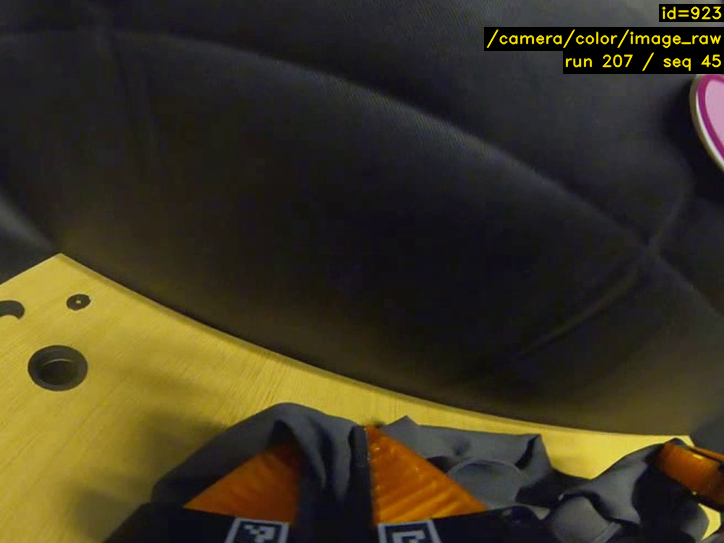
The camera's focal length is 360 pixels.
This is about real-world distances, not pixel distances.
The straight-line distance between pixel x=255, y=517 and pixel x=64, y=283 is 0.35 m.
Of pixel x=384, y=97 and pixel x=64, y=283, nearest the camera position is pixel x=384, y=97.
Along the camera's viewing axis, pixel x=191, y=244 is 0.22 m out.
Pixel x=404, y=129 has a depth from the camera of 0.14 m.
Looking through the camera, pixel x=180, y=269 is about 0.24 m away.
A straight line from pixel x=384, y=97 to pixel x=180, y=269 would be 0.20 m long.
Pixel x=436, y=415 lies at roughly 0.30 m from the camera.
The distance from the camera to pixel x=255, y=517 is 0.07 m.
